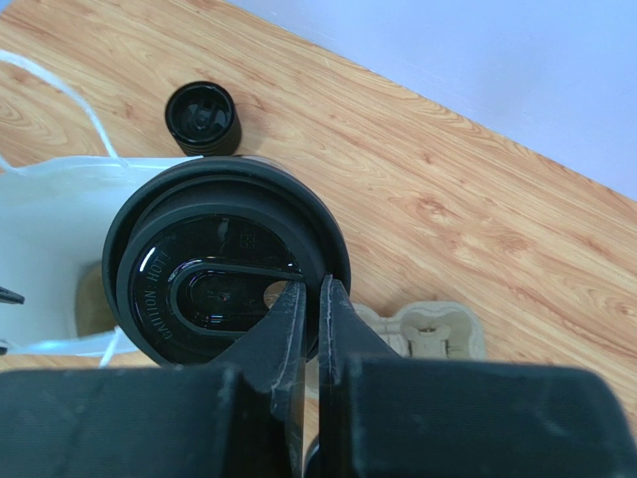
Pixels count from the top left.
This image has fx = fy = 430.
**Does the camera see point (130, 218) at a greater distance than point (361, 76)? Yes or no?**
No.

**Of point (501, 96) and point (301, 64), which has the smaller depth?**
point (501, 96)

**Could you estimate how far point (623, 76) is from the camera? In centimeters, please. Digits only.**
44.8

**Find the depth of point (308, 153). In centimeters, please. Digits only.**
60.9

